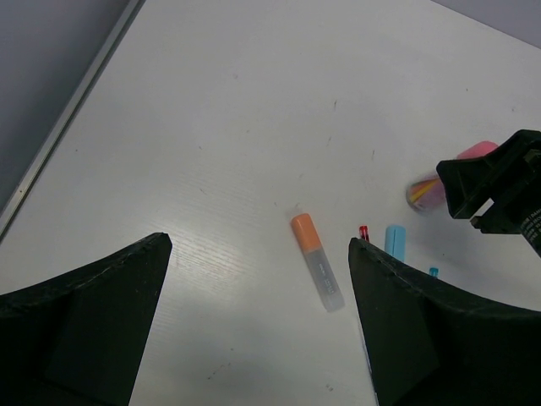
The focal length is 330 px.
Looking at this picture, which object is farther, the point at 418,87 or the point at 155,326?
the point at 418,87

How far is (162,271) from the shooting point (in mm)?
145

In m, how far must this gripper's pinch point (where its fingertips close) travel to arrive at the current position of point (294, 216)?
0.246

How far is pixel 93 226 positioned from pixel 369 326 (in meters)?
0.340

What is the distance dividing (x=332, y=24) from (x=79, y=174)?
16.05 inches

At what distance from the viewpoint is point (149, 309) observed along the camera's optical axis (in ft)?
0.423

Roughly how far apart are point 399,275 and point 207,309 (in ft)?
0.994

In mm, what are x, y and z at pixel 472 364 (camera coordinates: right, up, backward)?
(37, -29, -60)

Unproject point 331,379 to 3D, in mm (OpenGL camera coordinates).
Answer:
(69, -194, -369)

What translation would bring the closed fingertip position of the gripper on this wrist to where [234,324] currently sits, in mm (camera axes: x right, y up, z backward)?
(-34, -114, -216)

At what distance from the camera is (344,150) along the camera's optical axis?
0.442 m

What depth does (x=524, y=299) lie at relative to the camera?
433 mm

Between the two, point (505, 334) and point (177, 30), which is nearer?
point (505, 334)

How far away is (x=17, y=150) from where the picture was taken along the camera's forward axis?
378 mm

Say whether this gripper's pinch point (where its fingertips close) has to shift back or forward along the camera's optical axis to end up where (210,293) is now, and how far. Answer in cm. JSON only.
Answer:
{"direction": "forward", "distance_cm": 21.9}

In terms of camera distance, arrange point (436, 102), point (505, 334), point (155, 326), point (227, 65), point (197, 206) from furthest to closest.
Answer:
point (436, 102) > point (227, 65) > point (197, 206) > point (155, 326) > point (505, 334)

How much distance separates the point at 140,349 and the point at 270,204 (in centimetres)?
29.4

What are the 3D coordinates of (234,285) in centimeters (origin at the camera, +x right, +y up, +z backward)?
(-4.1, -9.0, -37.5)

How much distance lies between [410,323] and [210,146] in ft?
1.181

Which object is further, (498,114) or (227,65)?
(498,114)

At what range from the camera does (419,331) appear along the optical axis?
0.259 ft

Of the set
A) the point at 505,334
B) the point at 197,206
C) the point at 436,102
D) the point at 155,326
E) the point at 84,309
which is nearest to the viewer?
the point at 505,334

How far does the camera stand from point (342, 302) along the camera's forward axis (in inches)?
15.42

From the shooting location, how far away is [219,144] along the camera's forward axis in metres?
0.414

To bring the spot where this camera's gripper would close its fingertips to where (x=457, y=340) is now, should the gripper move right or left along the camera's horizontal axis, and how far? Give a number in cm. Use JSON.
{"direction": "right", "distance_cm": 4.2}

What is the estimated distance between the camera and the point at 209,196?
1.297 ft

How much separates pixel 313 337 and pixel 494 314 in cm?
33.9
